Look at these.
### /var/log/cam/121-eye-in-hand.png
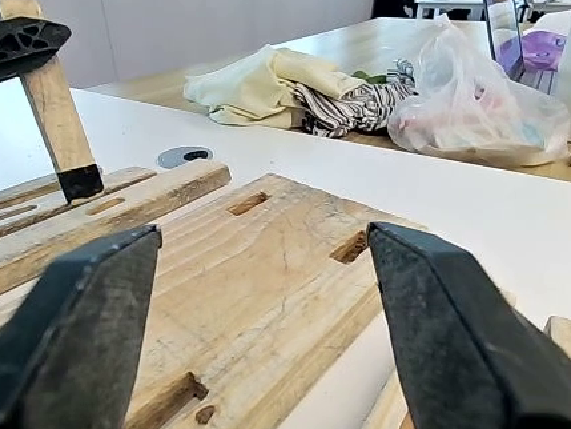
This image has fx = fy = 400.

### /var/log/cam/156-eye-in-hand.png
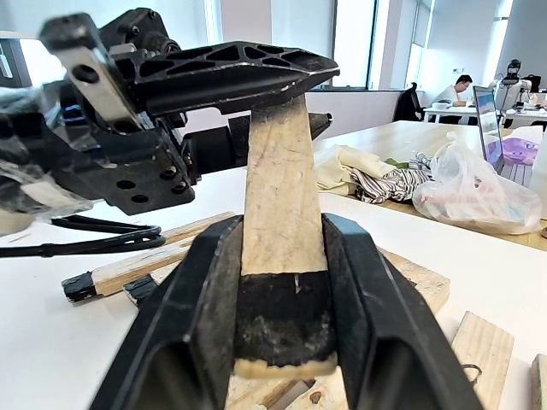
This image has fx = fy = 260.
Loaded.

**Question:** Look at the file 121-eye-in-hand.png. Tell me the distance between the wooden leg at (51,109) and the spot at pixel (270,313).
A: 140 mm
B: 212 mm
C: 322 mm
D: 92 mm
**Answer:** B

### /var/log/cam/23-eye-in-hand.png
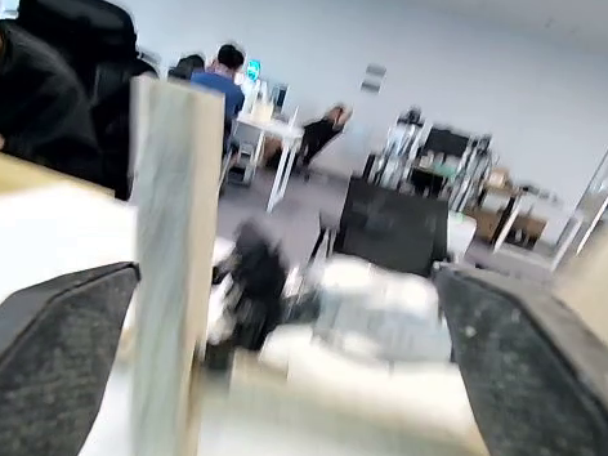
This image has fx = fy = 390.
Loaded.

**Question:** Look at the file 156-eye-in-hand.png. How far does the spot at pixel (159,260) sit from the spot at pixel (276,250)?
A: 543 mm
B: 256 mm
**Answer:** B

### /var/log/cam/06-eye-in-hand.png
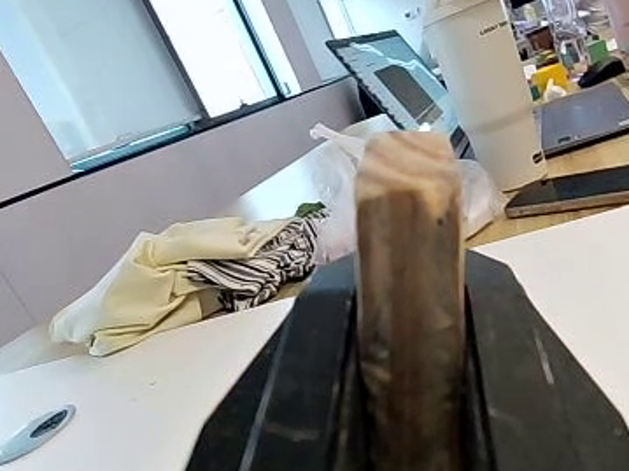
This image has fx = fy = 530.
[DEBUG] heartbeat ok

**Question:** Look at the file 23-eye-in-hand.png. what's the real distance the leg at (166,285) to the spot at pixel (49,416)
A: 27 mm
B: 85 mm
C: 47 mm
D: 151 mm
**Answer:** C

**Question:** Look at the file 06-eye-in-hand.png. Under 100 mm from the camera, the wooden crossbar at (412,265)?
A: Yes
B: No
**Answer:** A

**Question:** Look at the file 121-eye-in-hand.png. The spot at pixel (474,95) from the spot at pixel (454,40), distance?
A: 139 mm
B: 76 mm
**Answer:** B

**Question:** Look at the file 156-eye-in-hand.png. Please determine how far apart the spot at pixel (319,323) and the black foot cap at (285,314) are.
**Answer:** 10 mm.

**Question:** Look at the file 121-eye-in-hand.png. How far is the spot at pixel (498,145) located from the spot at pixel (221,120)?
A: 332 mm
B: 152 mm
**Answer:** A

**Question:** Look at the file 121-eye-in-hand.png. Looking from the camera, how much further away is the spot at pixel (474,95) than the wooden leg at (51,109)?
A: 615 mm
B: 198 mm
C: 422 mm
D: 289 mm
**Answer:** B

